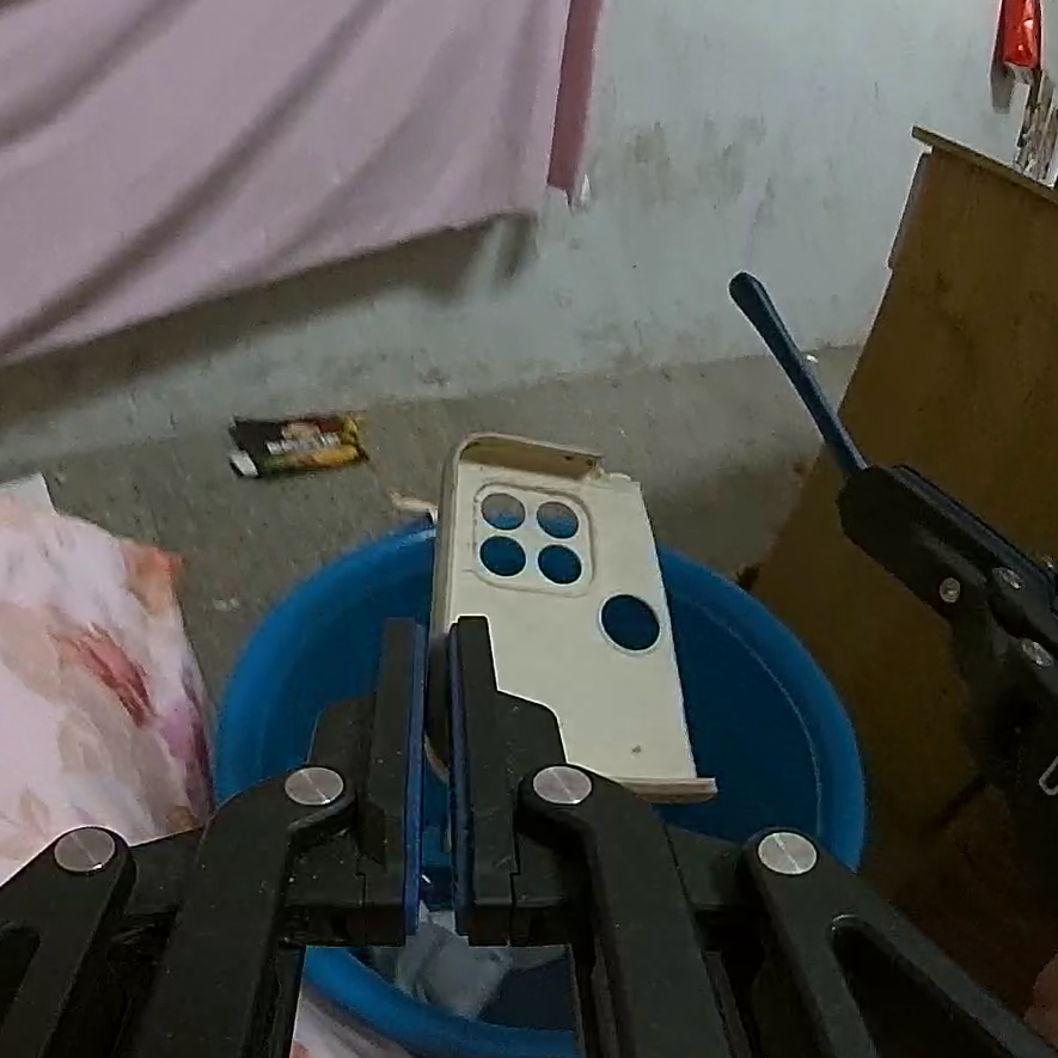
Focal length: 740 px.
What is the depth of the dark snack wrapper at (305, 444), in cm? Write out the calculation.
Real span ≈ 22.4 cm
Edge pixels: (228, 451), (362, 439)
Span in pixels = √((362 - 228)² + (451 - 439)²) = 135 px
Distance from the camera = focal length · real span / span in pixels = 740 · 22.4 / 135 = 122.8 cm
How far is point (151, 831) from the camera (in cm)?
19.8
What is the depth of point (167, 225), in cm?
89.2
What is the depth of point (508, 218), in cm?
124.0
